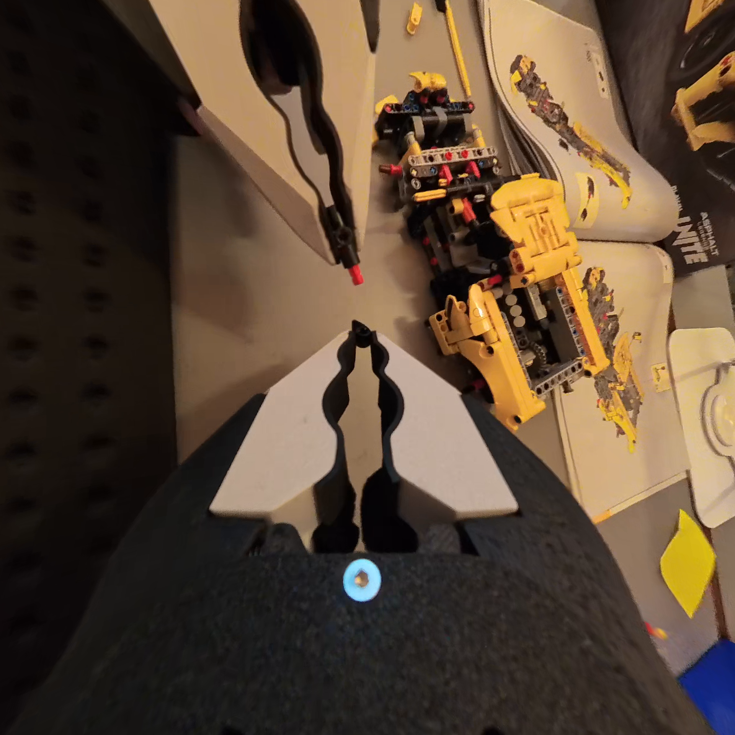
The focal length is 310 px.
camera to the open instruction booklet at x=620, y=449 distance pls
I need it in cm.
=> 30.1
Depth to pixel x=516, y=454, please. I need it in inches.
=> 3.0
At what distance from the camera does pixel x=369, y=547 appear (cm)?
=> 19.5
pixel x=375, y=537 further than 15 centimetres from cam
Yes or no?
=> yes
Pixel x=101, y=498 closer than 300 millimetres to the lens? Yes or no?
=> yes
